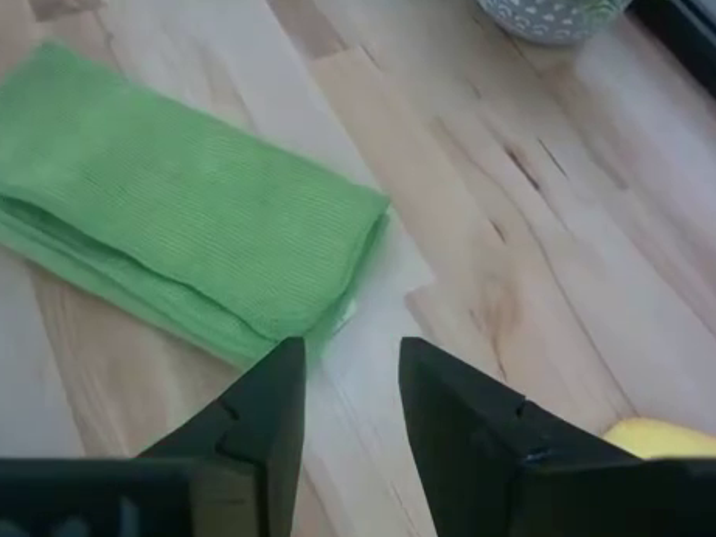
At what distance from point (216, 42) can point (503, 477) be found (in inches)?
11.46

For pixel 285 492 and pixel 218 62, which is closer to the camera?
pixel 285 492

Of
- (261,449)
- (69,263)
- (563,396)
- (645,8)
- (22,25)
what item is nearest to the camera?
(261,449)

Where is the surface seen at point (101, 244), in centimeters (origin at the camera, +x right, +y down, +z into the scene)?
(-11.5, -1.1, 21.5)

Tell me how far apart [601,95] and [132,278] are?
0.952 feet

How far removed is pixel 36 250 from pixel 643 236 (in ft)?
1.000

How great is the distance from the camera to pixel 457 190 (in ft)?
0.905

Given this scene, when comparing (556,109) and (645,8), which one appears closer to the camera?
(556,109)

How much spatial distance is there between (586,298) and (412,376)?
0.650 feet

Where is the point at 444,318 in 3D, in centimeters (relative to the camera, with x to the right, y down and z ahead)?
(4.1, 2.4, 24.6)

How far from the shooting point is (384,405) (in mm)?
224

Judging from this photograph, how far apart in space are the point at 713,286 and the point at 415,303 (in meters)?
0.161

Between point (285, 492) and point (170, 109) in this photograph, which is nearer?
point (285, 492)

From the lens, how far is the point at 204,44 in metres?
0.284

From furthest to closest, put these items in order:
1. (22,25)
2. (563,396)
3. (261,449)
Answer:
(22,25) → (563,396) → (261,449)

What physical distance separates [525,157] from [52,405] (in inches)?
10.56

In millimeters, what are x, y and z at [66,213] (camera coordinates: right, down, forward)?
(-130, -25, 212)

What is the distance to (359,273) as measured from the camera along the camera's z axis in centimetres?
24.4

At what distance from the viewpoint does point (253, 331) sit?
0.217 meters

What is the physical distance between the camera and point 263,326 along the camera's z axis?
0.712ft

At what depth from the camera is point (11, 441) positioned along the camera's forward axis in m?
0.190

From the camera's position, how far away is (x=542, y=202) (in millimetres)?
282

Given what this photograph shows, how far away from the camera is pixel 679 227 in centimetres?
29.2
